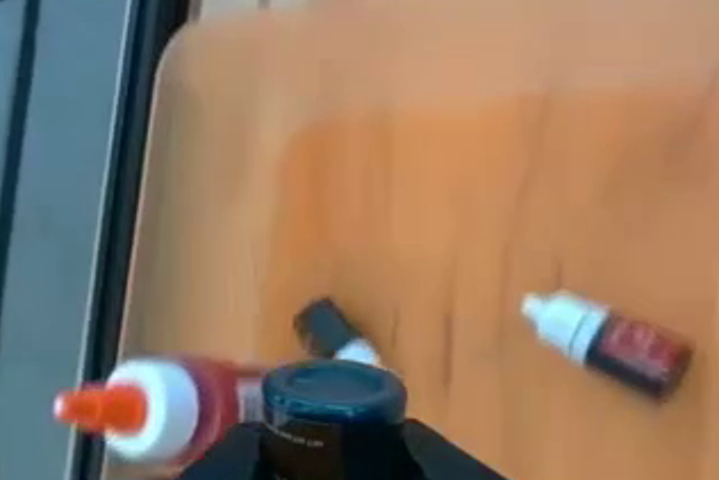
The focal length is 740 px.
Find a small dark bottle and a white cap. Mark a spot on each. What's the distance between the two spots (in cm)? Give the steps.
Small dark bottle: pixel (606, 342), depth ≈ 21.6 cm
White cap: pixel (565, 315), depth ≈ 22.3 cm
Offset in the image plane ≈ 1.2 cm
Depth offset = 22.3 - 21.6 = 0.7 cm
Straight-line distance = √(offset in the image plane² + depth offset²) = √(1.2² + 0.7²) = 1.4 cm
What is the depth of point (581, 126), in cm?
23.6
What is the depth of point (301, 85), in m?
0.303
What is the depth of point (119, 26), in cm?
165.3
